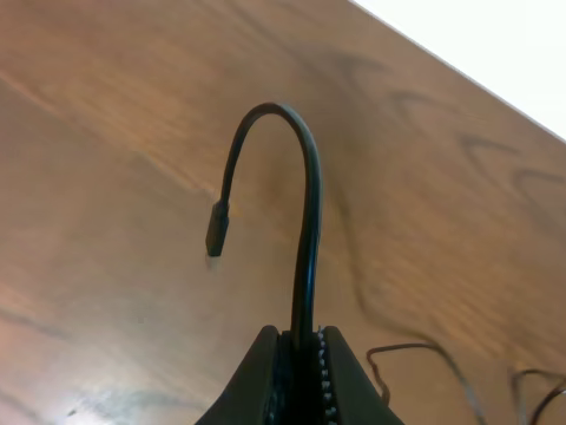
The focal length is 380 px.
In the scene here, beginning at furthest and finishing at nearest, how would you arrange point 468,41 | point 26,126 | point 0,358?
1. point 468,41
2. point 26,126
3. point 0,358

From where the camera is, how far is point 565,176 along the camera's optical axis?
53.7 centimetres

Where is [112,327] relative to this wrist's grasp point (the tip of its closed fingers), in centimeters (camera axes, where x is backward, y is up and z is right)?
(-28.5, -7.8, -16.9)

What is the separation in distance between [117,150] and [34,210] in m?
0.10

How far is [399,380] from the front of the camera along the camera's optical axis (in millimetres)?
421

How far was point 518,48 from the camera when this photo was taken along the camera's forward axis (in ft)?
1.56

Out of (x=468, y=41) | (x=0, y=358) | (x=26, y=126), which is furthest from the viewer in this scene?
(x=468, y=41)

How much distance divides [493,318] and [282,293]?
0.27 metres

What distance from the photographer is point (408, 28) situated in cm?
52.8

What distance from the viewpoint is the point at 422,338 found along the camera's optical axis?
1.436 feet

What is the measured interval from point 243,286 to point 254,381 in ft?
1.15

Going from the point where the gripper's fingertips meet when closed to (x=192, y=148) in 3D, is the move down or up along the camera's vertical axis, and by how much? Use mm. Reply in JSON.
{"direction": "up", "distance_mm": 106}

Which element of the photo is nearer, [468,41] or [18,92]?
[18,92]

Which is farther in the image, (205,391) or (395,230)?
(395,230)

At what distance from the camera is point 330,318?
16.64 inches

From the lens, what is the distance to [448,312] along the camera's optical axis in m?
0.45

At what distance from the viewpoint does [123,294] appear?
38.9cm

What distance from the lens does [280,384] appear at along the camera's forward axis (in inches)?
3.01

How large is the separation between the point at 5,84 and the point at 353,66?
1.319 ft

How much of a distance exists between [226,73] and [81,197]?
0.712ft

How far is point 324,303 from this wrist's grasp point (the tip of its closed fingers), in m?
0.34

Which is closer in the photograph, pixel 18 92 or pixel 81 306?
pixel 81 306

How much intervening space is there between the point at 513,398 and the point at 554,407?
0.06 m

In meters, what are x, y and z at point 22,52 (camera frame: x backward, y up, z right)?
(-0.427, 0.174, -0.282)

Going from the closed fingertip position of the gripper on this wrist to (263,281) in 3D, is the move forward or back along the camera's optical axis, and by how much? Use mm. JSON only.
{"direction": "forward", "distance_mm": 323}

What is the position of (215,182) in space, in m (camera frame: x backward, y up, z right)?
(-0.434, 0.034, -0.075)

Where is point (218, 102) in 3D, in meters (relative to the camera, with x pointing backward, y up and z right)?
(-0.458, 0.131, -0.076)
